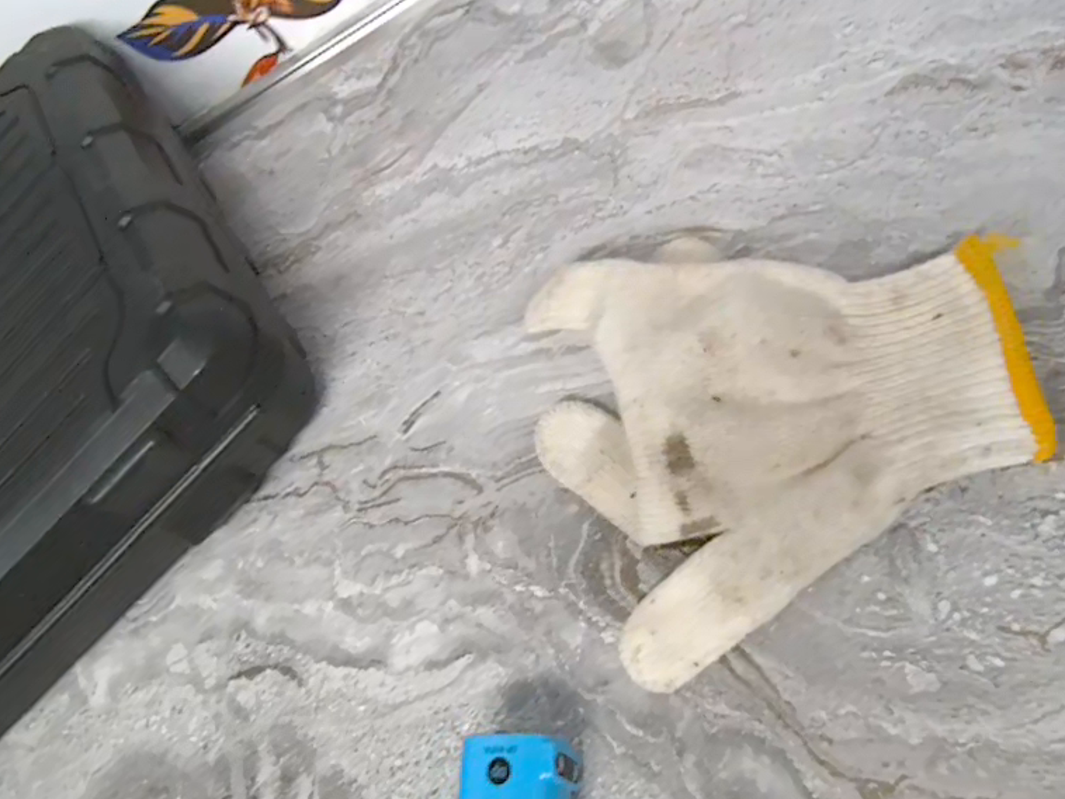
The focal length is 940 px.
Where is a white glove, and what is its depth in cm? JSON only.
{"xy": [817, 395], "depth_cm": 30.9}
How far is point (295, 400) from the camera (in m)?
0.410
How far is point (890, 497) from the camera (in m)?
0.297
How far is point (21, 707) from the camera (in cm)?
43.5
